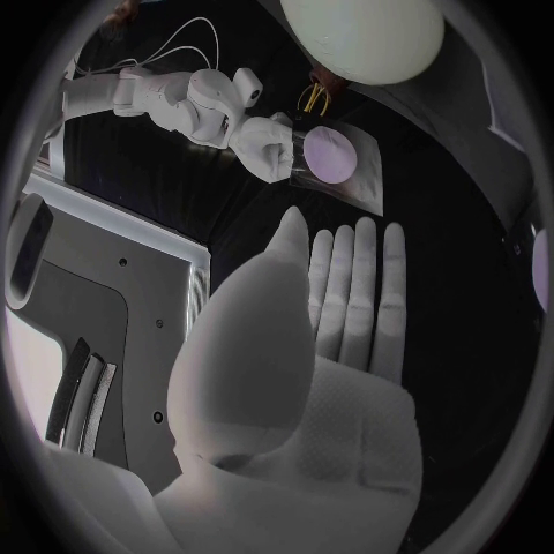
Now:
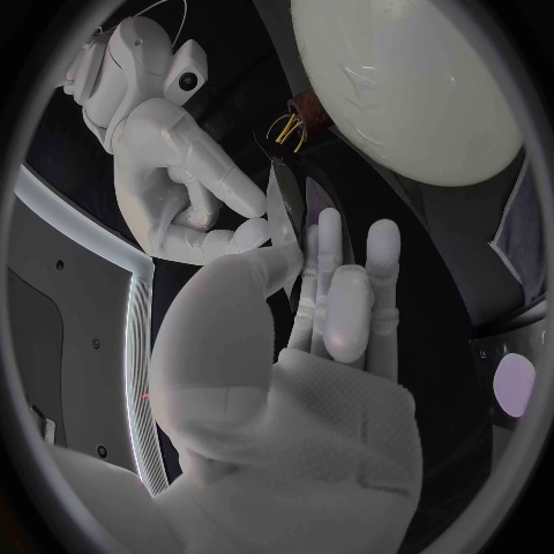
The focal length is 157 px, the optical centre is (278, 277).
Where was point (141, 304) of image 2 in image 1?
[200, 288]
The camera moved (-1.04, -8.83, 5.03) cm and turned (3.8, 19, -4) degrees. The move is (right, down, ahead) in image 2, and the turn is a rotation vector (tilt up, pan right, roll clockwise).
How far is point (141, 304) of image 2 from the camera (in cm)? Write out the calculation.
Same point in image 1: (200, 288)
Lens distortion: too large to triangulate
Depth by eye ≈ 107.6 cm
